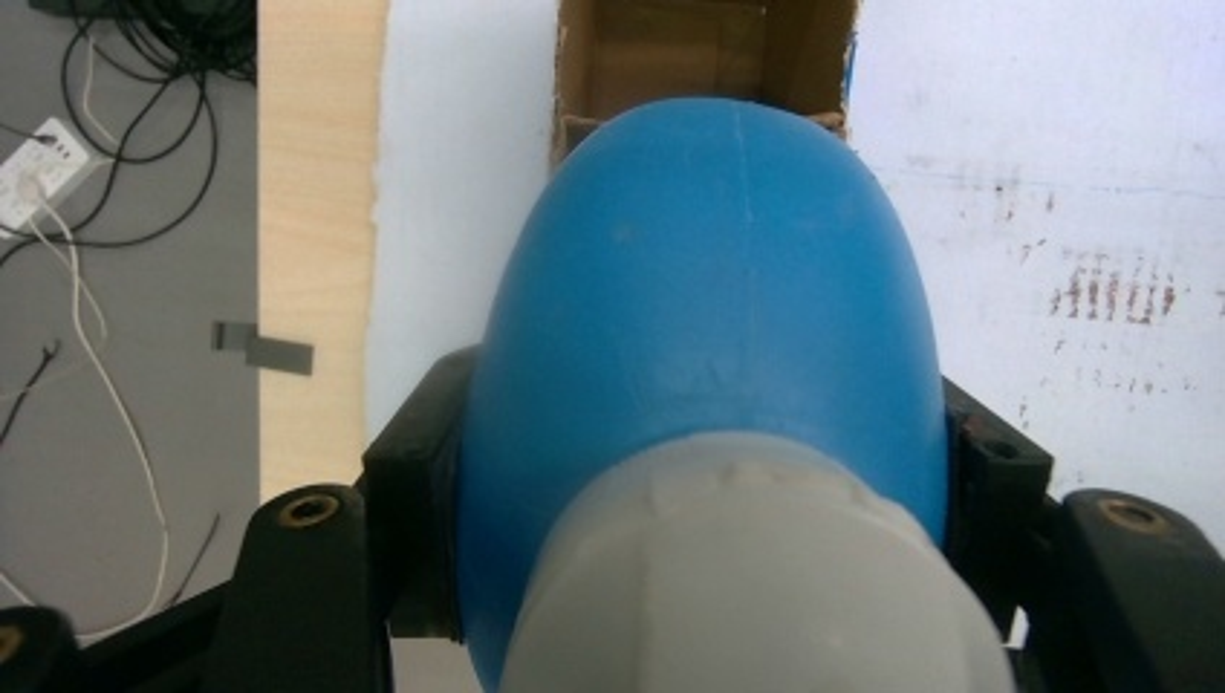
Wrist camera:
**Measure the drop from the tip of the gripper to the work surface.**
~11.2 in.

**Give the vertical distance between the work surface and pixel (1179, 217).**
~0.0 in.

